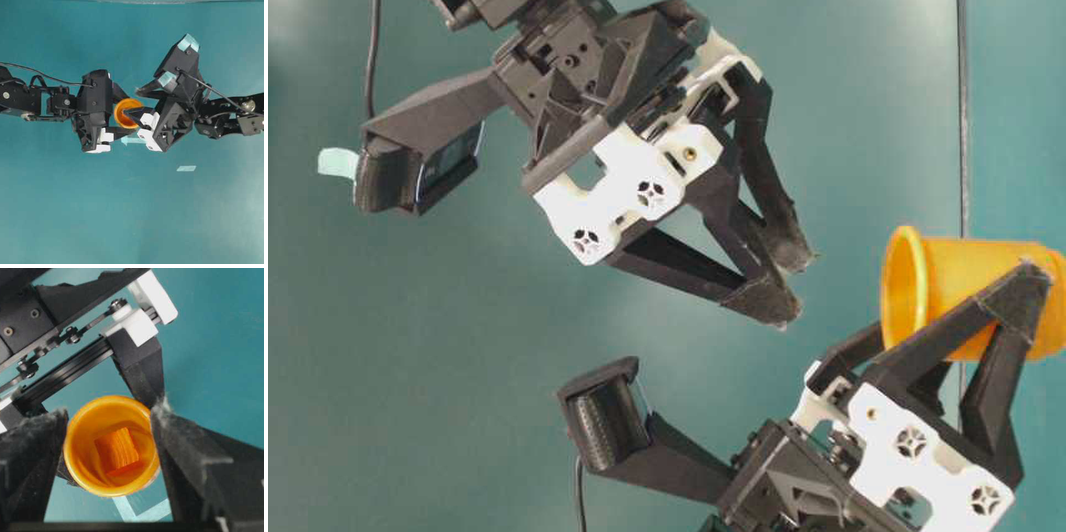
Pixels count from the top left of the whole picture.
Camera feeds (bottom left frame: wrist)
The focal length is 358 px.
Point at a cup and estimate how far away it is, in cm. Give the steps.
Pixel: (77, 433)
Edge pixels: (100, 397), (118, 496)
Apparent span = sqrt((118 - 100)**2 + (496 - 397)**2) = 101 px
Actual span ~ 4.8 cm
Depth = focal length * actual span / apparent span = 358 * 4.8 / 101 = 17.0 cm
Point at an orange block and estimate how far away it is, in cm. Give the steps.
Pixel: (116, 451)
Edge pixels: (110, 433), (125, 471)
Apparent span = sqrt((125 - 110)**2 + (471 - 433)**2) = 41 px
Actual span ~ 2.1 cm
Depth = focal length * actual span / apparent span = 358 * 2.1 / 41 = 18.3 cm
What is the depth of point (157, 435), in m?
0.145
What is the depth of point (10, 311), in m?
0.165
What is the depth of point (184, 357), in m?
0.336
